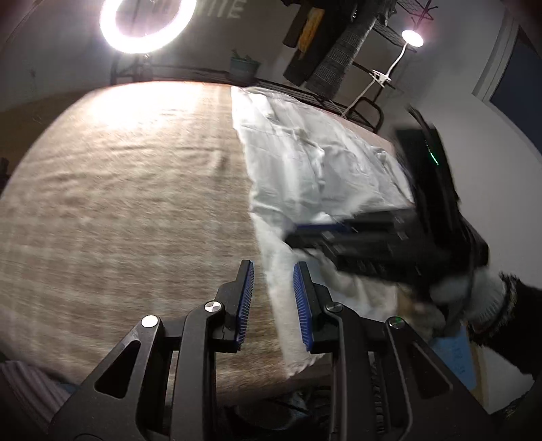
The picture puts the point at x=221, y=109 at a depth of 0.393 m.
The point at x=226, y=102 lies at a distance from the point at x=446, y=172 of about 0.447 m.
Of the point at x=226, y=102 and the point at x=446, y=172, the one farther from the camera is the point at x=226, y=102.
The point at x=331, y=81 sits 0.731 m from the camera.
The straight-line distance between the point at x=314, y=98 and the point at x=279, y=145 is 0.936 m.
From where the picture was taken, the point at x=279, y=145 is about 0.333 m away.
